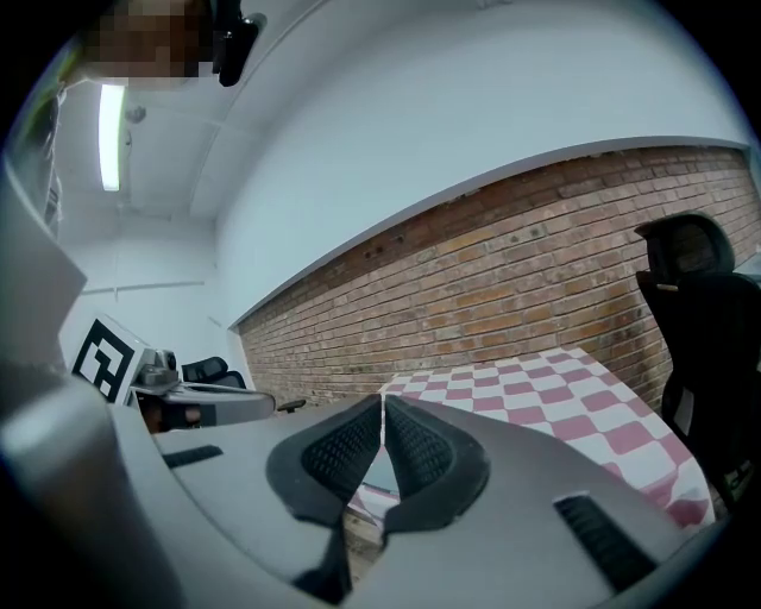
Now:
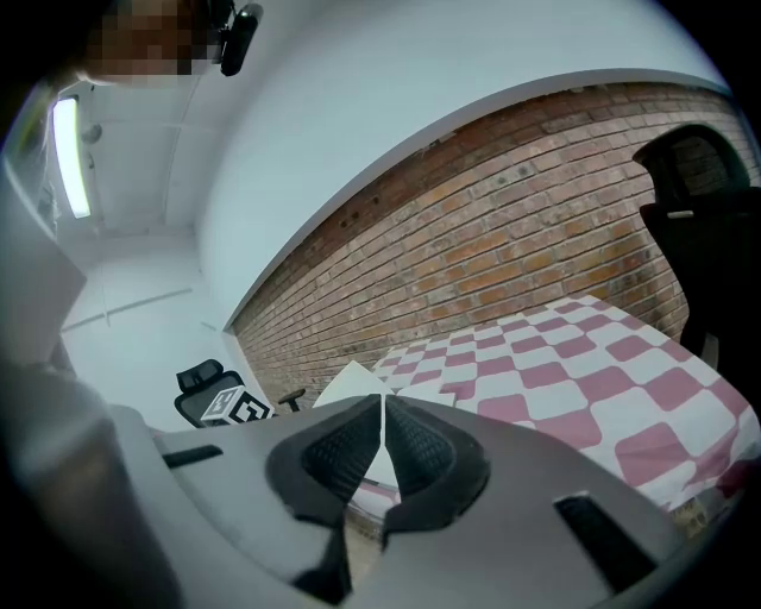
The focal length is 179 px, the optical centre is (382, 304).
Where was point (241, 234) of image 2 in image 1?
[266, 244]
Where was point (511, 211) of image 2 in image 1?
[519, 267]
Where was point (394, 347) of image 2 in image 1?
[398, 374]
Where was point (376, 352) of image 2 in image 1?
[380, 376]
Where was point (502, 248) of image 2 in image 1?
[507, 299]
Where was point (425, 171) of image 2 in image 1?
[448, 221]
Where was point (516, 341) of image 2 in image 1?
[508, 384]
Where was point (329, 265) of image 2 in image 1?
[349, 289]
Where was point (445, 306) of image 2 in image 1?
[450, 343]
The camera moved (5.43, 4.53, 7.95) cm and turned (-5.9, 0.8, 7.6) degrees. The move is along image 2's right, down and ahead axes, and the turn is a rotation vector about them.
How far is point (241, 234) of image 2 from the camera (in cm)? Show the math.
In image 1: (266, 244)
Lens distortion: too large to triangulate
Depth ≈ 104.2 cm
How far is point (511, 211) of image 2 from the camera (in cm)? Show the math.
In image 1: (519, 267)
Lens distortion: too large to triangulate
Depth ≈ 47.6 cm
